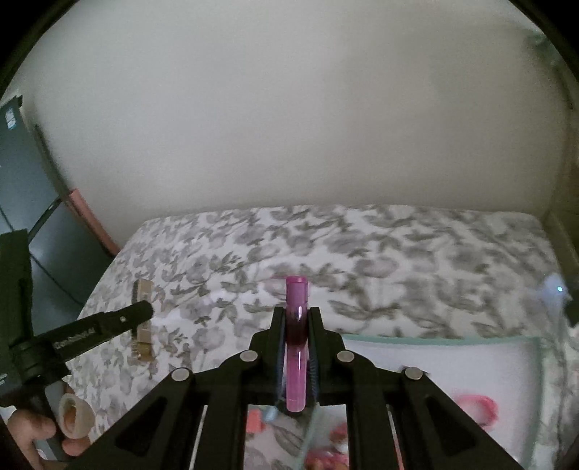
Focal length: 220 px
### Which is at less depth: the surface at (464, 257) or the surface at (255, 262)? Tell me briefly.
The nearer one is the surface at (464, 257).

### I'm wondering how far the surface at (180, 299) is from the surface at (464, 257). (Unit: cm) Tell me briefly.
Estimated: 52.7 cm.

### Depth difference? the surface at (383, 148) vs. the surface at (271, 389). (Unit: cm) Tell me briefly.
Approximately 30.5 cm.

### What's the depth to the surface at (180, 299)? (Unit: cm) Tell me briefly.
About 40.5 cm.

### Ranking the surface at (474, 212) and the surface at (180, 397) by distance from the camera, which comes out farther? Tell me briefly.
Farther: the surface at (474, 212)

